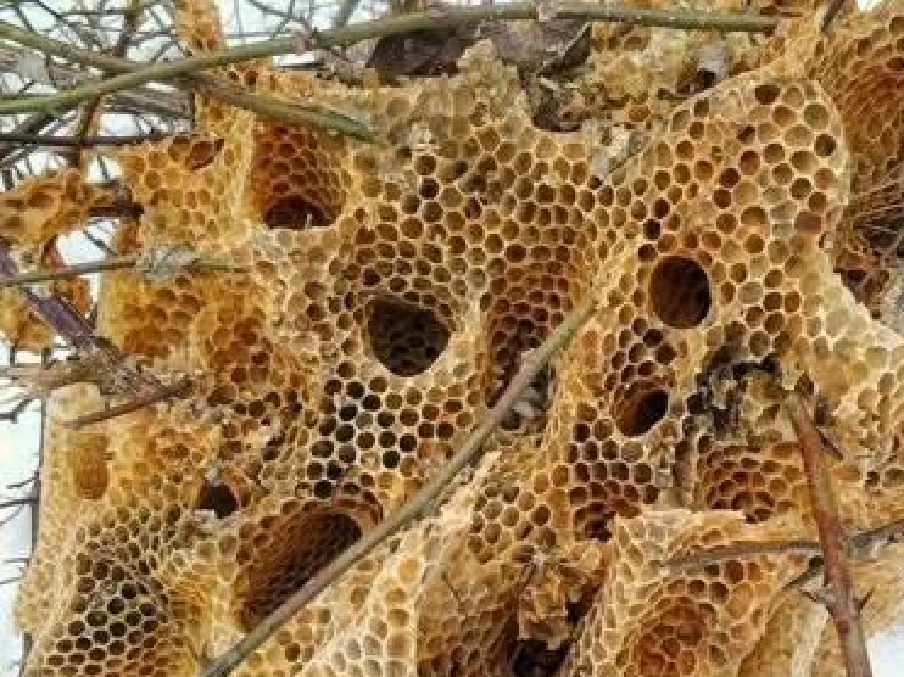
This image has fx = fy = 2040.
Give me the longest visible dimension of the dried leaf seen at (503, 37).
2.0 in.

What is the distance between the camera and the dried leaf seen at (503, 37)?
18.8 in.

